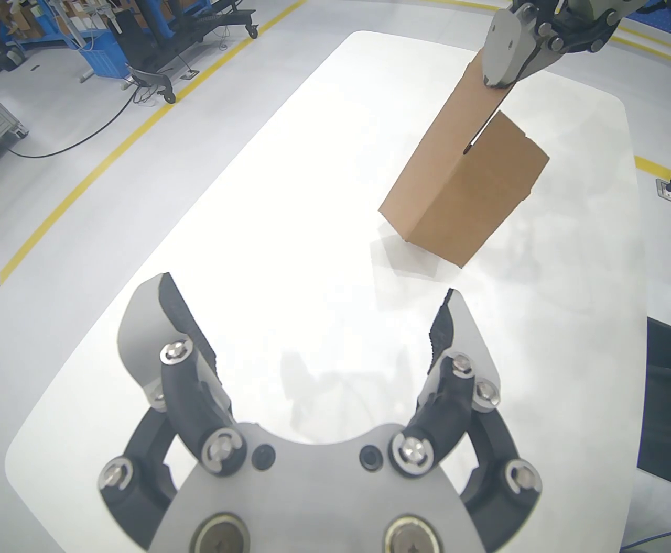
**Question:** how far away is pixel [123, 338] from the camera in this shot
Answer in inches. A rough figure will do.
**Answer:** ~3 inches

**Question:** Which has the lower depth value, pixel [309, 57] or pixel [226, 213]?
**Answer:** Pixel [226, 213]

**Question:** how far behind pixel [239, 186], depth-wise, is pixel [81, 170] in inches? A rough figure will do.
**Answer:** ~45 inches

